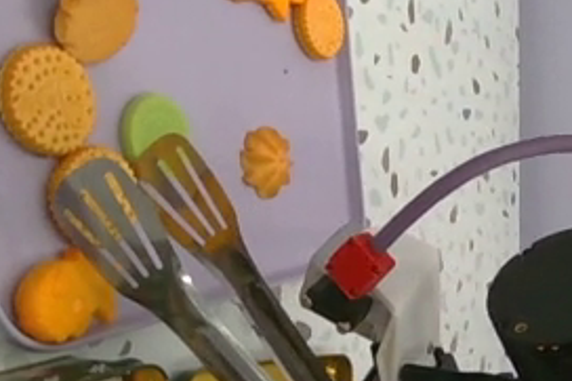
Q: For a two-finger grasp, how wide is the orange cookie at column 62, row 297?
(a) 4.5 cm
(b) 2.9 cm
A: a
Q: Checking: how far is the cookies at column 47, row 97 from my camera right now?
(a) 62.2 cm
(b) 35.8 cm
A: b
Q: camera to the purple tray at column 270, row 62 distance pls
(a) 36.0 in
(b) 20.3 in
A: b
